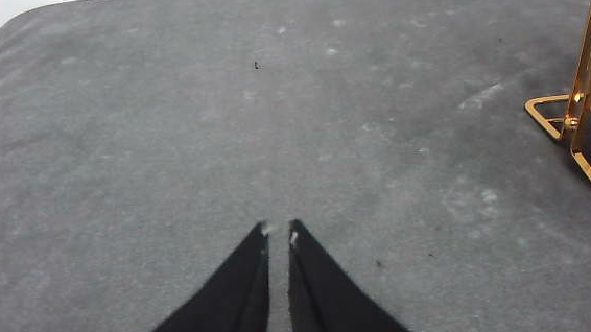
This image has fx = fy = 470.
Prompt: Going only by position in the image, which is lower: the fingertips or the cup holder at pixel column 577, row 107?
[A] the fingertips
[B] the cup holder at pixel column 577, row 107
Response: [A] the fingertips

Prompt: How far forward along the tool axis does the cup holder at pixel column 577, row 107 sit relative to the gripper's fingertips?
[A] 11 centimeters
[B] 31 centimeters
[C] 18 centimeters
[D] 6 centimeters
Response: [C] 18 centimeters

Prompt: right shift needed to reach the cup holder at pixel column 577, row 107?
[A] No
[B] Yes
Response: [B] Yes

